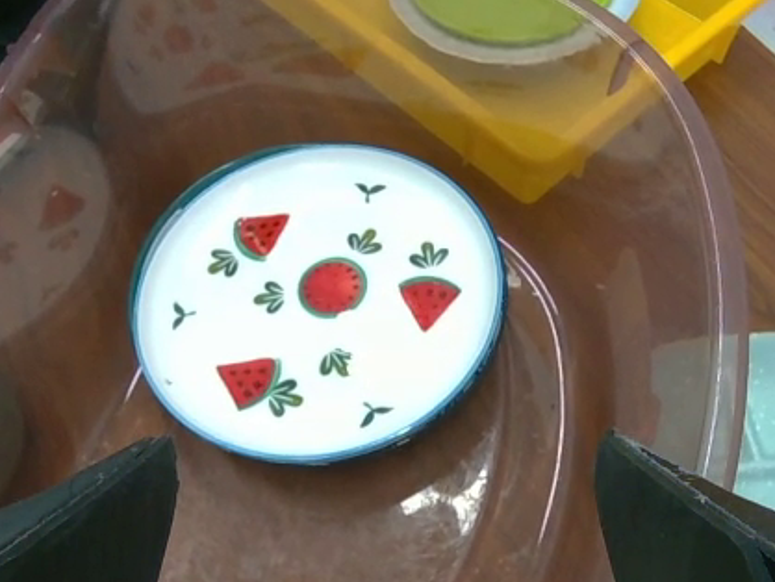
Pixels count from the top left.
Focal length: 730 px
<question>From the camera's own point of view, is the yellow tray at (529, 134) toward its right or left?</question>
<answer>right</answer>
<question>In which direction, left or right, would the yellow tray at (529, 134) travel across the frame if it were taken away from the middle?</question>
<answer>right</answer>
